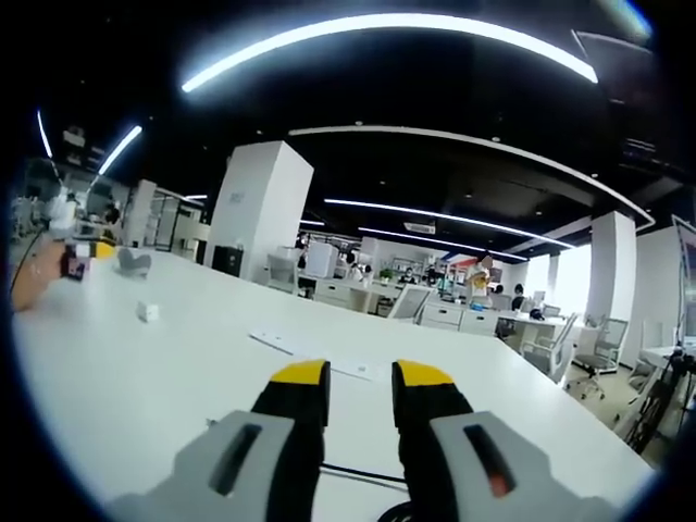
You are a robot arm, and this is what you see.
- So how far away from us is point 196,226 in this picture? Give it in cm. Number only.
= 317.0
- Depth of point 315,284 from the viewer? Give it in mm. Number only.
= 2726
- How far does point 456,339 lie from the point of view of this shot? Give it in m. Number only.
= 0.785
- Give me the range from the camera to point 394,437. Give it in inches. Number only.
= 8.7
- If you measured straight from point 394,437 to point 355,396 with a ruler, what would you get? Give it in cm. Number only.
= 10.8
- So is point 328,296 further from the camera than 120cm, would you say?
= yes
